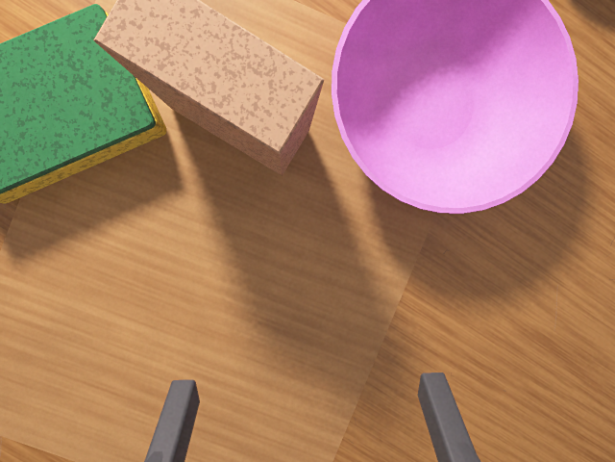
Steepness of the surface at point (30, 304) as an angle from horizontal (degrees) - 0 degrees
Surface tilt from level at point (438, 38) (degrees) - 36 degrees
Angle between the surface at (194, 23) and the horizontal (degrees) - 0 degrees
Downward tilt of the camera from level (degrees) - 86 degrees
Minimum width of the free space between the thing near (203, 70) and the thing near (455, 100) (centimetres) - 1cm
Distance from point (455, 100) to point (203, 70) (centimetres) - 18cm
